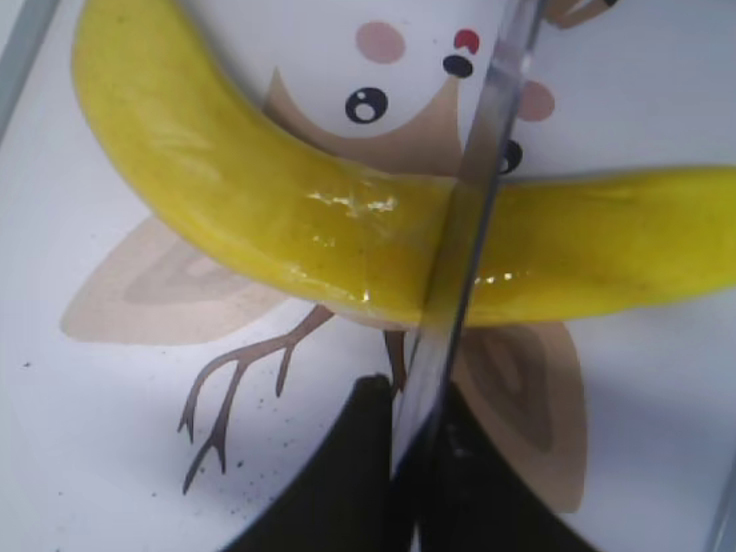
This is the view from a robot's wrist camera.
Tell me the distance between the spot at (611, 275) and the spot at (195, 456). I need it in centimetres. Answer in JSON.

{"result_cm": 10.1}

Find a banana. Give the pixel, then the depth in centimetres. Answer in JSON.

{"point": [256, 200], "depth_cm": 13.4}

